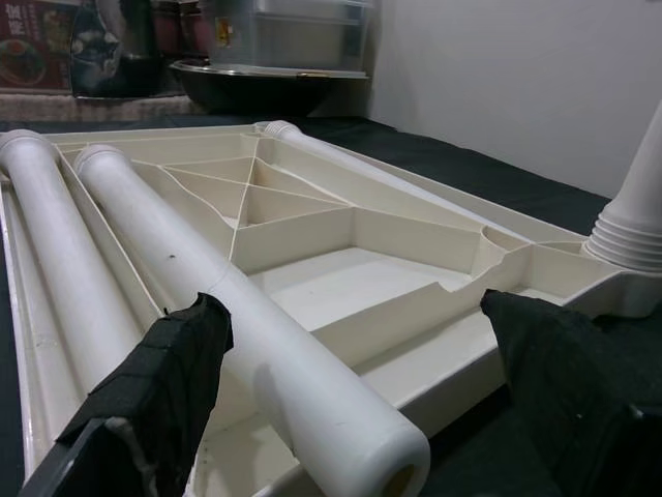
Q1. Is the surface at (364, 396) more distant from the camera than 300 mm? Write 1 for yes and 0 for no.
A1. 0

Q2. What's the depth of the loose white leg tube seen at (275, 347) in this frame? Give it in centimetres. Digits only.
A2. 13.3

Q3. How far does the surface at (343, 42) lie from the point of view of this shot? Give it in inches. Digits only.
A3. 34.9

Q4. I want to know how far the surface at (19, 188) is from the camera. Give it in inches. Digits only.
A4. 12.4

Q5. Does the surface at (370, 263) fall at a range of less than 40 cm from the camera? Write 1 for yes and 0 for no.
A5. 1

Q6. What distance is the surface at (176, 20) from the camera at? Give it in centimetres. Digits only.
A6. 107.6

